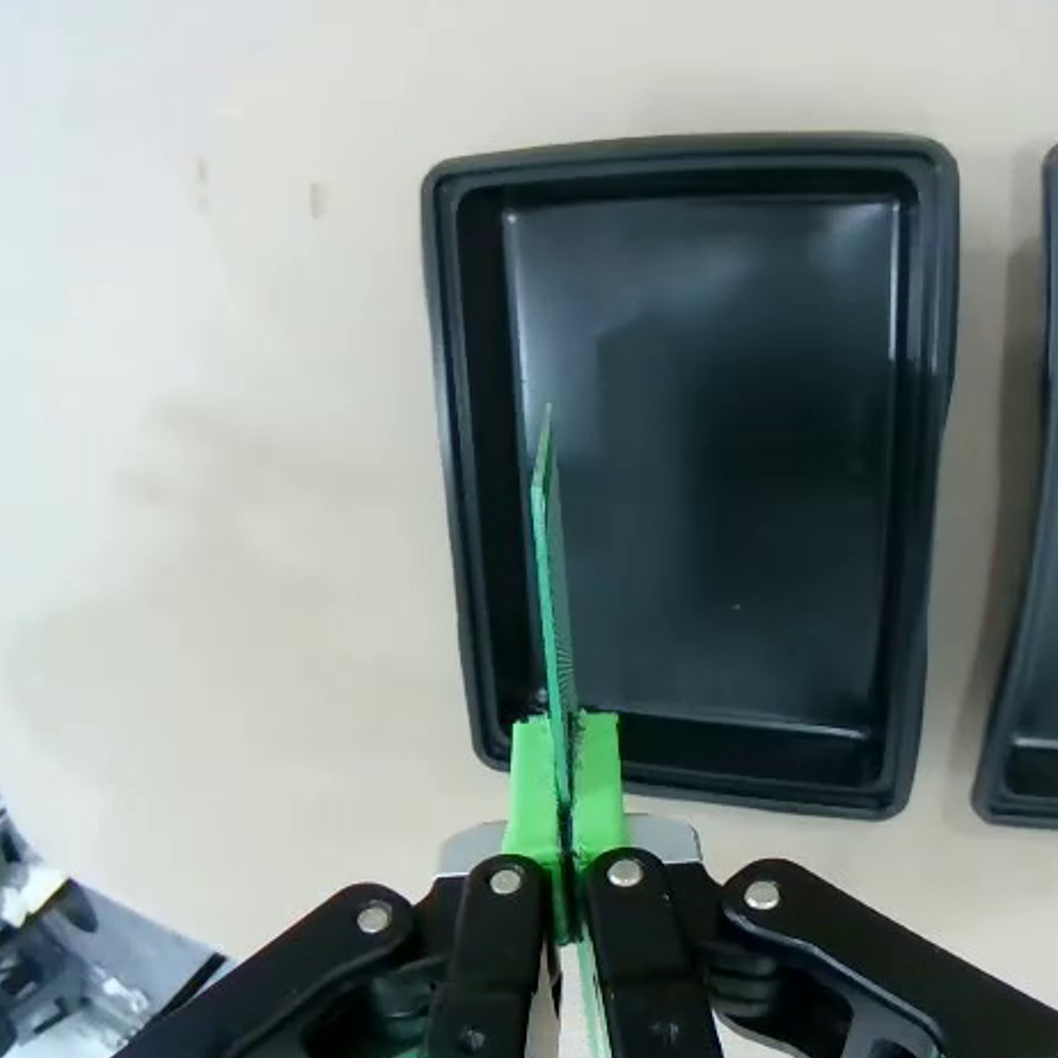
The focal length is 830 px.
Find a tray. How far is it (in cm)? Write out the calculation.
Location: (720, 305)
Edge pixels: (447, 475), (935, 475)
Size in the image = 935 - 447 = 488 px
True size: about 13.4 cm
Depth = focal length * true size / size in the image = 830 * 13.4 / 488 = 22.8 cm
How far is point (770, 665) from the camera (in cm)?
25.6
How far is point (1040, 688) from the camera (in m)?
0.23
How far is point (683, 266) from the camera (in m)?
0.22
